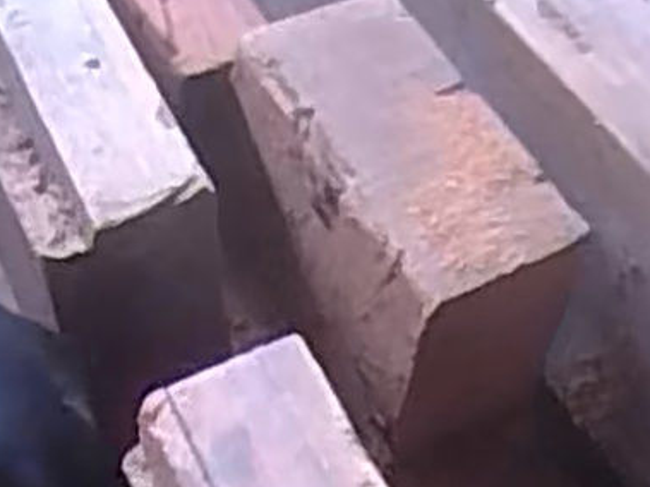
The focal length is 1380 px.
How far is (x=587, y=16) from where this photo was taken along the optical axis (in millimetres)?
427

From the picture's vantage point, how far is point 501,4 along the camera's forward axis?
16.74 inches

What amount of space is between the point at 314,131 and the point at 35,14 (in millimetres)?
98

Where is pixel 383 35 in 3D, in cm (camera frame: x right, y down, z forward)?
(1.9, -6.7, 43.8)

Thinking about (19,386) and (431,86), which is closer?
(19,386)

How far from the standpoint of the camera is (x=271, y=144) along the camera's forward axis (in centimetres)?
43.1

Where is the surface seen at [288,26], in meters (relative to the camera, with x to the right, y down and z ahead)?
(-0.012, -0.070, 0.443)

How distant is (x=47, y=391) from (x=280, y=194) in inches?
4.29

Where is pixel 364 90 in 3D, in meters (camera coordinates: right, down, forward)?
(0.012, -0.047, 0.421)

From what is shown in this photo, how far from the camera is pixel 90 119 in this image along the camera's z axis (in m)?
0.399

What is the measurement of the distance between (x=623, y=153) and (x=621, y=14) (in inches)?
2.18

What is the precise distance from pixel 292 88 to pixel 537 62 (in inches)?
2.99

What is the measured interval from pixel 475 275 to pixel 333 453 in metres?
0.074

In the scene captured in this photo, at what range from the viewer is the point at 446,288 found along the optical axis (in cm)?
37.8

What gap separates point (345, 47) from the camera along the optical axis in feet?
1.422

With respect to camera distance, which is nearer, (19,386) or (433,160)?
(19,386)

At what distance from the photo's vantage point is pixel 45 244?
381 millimetres

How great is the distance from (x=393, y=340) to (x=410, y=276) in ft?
0.077

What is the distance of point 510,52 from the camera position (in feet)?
1.431

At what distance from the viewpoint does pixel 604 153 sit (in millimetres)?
409
